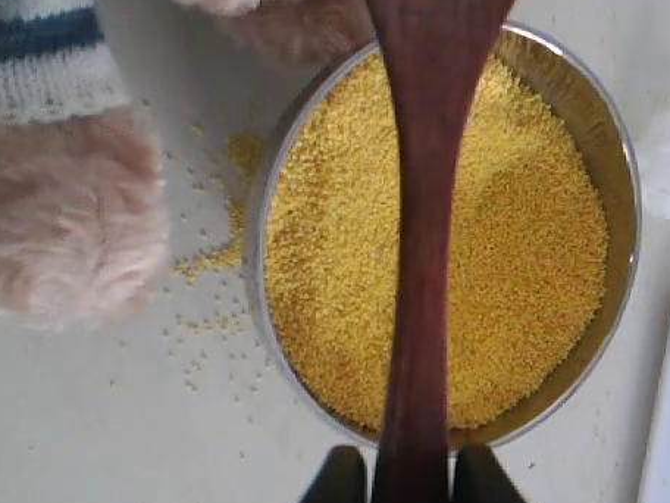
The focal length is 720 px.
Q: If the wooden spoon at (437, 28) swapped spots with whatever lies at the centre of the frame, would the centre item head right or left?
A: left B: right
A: B: right
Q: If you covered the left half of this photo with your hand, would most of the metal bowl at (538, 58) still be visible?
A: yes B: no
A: A: yes
